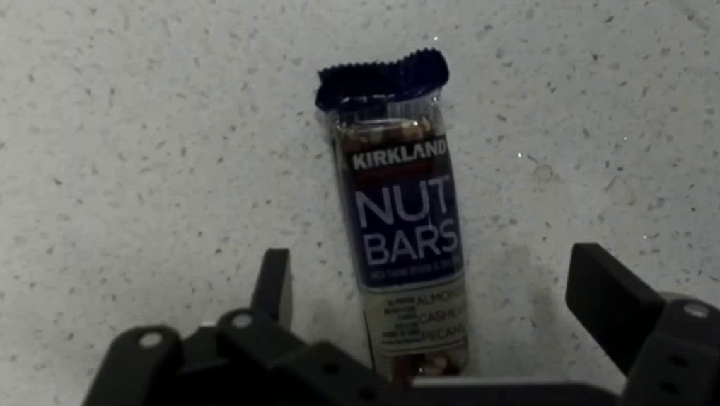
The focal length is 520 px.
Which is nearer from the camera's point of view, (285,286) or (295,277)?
(285,286)

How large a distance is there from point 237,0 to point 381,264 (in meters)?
0.098

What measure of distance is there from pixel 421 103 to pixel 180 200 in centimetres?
8.7

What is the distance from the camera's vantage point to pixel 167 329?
107 mm

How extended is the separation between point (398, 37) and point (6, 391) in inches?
7.33

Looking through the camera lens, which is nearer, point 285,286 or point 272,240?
point 285,286

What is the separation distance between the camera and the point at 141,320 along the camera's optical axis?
0.179 m

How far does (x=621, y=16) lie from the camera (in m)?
0.180

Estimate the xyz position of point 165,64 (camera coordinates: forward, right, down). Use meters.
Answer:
(0.169, -0.065, -0.046)

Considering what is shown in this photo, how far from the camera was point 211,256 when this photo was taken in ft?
0.586

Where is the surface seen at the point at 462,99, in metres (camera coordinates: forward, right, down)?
(0.179, 0.035, -0.035)

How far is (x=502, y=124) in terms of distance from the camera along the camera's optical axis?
0.182 meters

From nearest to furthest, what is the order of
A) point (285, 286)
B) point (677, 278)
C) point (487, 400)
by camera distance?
point (487, 400) → point (285, 286) → point (677, 278)

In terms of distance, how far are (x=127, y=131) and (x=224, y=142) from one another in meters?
0.033

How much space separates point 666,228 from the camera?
192 mm

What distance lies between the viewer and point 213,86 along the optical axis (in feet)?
0.561

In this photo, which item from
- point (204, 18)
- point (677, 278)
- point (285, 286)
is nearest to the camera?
point (285, 286)

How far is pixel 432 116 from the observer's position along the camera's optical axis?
0.165 m

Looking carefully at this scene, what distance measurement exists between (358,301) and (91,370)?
0.325 feet

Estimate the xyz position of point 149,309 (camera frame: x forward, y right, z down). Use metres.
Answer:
(0.179, -0.075, 0.038)

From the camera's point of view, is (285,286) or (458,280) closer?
(285,286)

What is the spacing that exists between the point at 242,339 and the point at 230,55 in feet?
0.339

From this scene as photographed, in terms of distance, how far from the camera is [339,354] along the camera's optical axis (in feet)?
0.305
